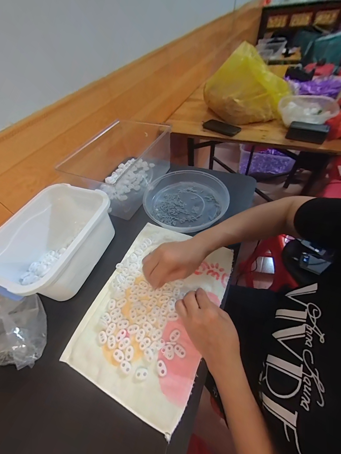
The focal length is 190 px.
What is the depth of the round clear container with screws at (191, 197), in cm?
54.6
